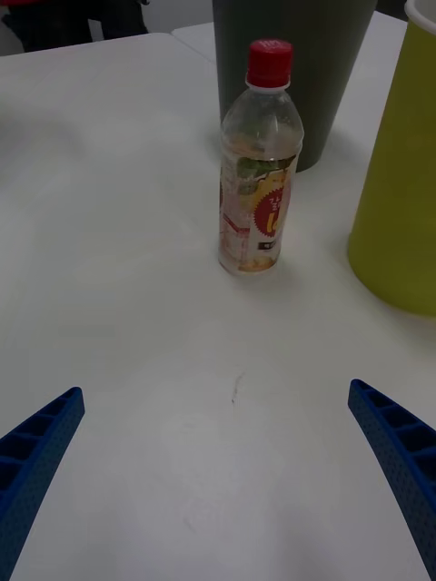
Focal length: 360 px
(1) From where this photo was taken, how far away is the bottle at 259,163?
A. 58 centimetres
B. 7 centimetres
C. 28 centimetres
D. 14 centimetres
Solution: C
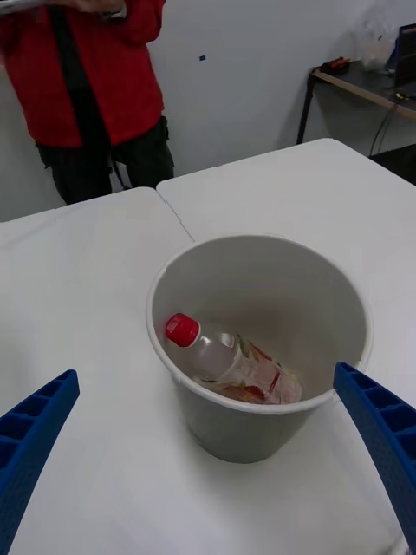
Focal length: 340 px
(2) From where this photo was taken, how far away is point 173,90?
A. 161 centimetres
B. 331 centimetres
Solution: A
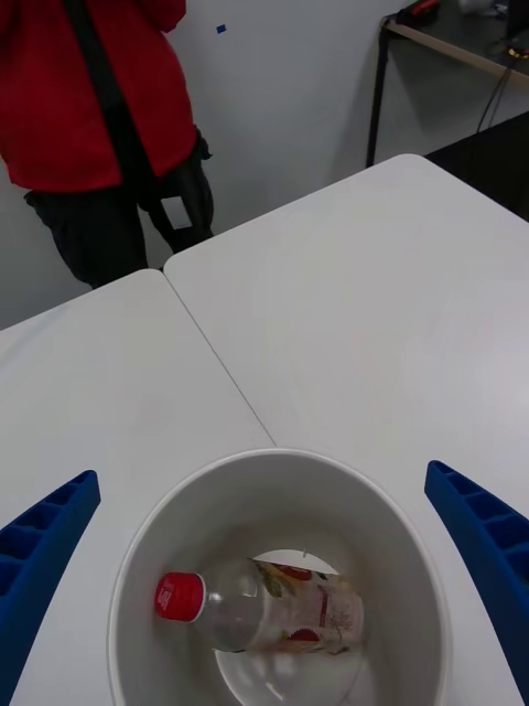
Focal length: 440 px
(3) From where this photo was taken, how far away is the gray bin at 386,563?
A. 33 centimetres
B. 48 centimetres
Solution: A
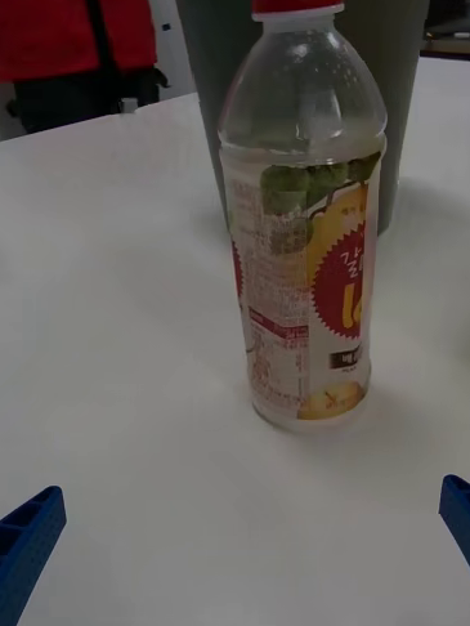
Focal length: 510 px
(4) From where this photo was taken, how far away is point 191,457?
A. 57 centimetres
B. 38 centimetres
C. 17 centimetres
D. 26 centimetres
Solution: D
